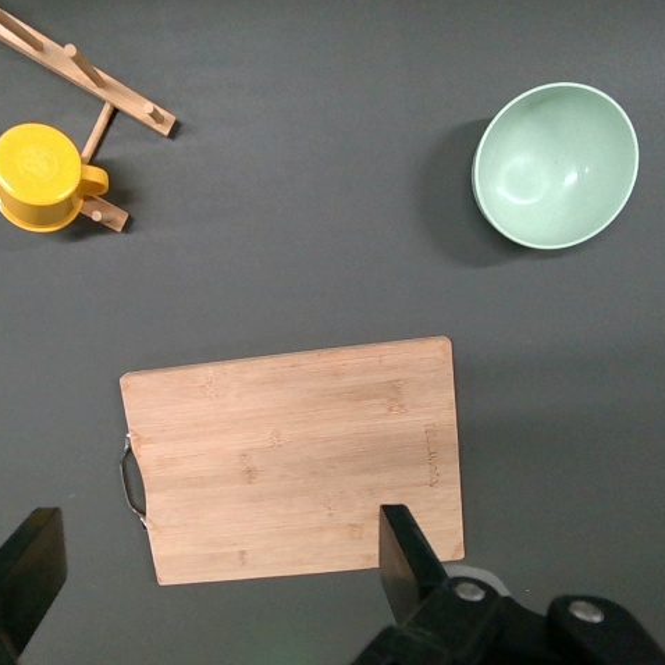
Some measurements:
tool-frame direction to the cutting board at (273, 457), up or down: Down
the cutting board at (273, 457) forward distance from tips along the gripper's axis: 0.379 m
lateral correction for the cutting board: Right 0.026 m
